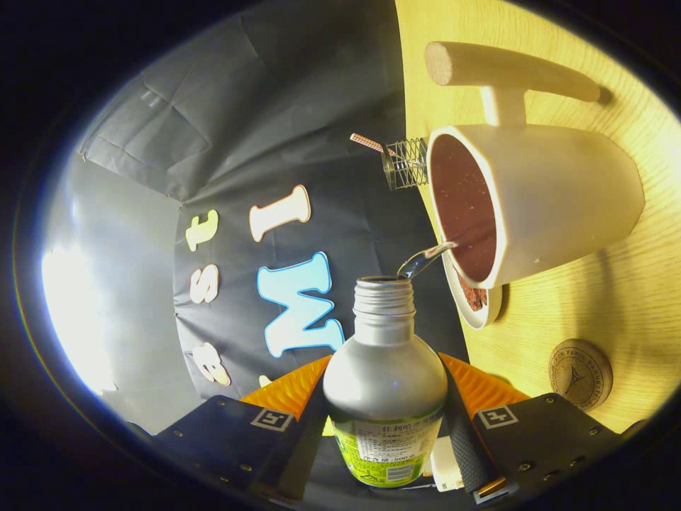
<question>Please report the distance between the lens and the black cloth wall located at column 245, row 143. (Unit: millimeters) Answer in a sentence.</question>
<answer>The distance from the camera to the black cloth wall located at column 245, row 143 is 812 millimeters.</answer>
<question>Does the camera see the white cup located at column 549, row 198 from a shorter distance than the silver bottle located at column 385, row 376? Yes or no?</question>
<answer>Yes</answer>
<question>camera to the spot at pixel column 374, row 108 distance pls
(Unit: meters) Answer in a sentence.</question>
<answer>The spot at pixel column 374, row 108 lies at roughly 0.660 meters from the camera.</answer>
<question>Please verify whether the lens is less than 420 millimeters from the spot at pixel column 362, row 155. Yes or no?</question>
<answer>No</answer>
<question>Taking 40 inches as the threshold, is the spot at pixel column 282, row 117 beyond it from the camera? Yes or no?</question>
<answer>No</answer>
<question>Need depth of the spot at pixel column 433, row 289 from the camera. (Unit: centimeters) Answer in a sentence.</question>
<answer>The camera is separated from the spot at pixel column 433, row 289 by 56.2 centimeters.</answer>
